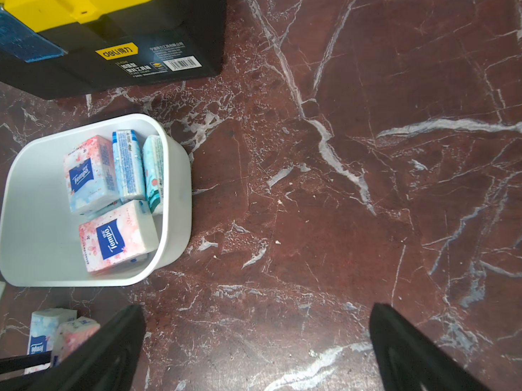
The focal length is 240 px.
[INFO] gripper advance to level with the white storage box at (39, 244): 19.0 centimetres
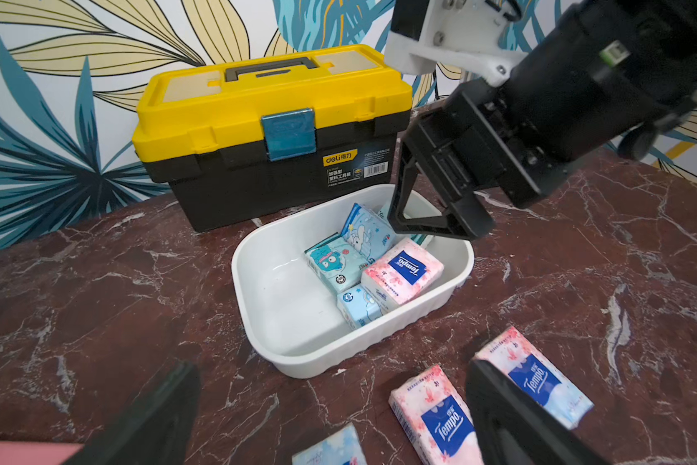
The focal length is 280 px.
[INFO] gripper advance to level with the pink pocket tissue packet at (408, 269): 17.4 centimetres
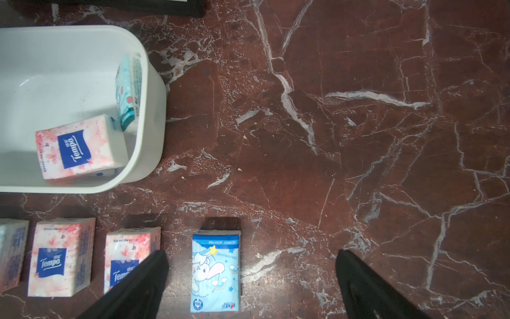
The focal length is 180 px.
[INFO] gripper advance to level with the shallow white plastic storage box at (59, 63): 19.7 centimetres
